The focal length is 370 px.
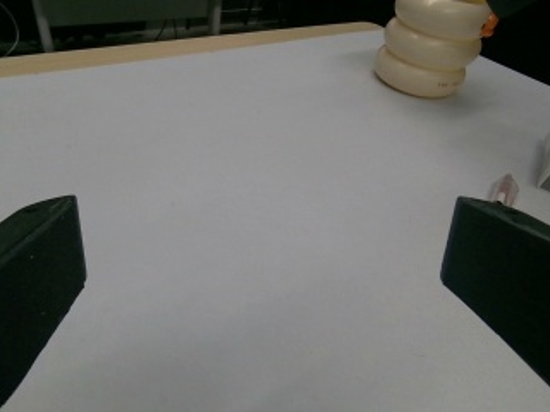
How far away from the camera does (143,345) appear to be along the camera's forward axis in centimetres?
17.4

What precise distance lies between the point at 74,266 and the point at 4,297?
0.021 metres

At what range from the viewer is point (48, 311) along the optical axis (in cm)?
7.0

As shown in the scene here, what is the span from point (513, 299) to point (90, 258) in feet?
0.648

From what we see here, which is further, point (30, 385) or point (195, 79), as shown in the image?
point (195, 79)

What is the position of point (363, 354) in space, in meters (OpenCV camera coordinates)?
(0.045, 0.076, 0.196)

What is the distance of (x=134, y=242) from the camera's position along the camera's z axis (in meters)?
0.219

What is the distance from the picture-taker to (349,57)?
509 mm

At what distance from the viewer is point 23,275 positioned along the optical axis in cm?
6.2

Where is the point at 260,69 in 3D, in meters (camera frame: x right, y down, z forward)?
(-0.018, -0.160, 0.435)

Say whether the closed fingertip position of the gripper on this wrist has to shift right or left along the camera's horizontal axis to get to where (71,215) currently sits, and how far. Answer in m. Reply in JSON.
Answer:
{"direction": "left", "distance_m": 0.044}

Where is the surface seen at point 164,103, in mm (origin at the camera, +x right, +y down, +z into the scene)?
(-106, -97, 344)

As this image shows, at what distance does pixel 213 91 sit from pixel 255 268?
0.738ft

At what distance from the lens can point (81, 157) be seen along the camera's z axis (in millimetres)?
267

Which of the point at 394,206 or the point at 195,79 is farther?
the point at 195,79

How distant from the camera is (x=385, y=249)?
25.5cm

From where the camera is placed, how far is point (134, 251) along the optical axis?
0.214 meters

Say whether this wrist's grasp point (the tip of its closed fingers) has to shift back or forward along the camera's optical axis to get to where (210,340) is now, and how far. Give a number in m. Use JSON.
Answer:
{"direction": "forward", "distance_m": 0.071}

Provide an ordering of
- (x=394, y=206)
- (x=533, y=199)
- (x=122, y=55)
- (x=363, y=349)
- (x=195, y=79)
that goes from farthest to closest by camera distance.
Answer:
1. (x=122, y=55)
2. (x=195, y=79)
3. (x=533, y=199)
4. (x=394, y=206)
5. (x=363, y=349)

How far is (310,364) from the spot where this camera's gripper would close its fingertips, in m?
0.104

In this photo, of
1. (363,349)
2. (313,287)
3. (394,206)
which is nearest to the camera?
(363,349)

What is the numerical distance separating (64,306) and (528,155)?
43.1cm

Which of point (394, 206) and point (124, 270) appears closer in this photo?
point (124, 270)

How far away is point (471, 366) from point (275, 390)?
0.350ft

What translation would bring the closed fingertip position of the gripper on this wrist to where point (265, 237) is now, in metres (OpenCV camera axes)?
(-0.006, 0.014, 0.130)

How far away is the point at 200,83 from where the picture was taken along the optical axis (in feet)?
1.269
